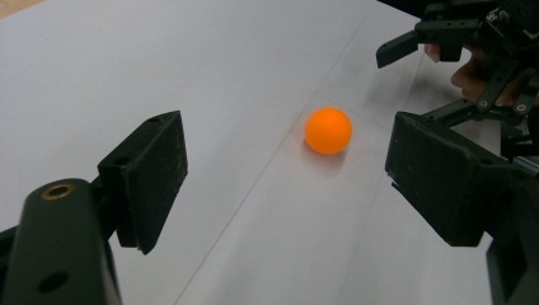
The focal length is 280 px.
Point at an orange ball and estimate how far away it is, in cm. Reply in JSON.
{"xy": [328, 125], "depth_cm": 22.1}
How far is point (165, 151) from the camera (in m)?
0.089
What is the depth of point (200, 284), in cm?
17.7
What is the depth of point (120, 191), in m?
0.072
